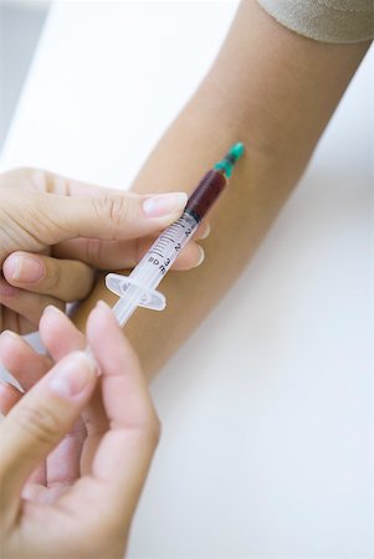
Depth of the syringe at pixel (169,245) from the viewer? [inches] 14.3 inches.
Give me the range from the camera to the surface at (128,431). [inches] 11.8 inches.
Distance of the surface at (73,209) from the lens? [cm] 36.9 centimeters.
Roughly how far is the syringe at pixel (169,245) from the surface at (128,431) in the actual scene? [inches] 3.5 inches.
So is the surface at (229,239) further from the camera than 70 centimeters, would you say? Nope.
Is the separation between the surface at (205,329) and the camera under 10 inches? Nope.
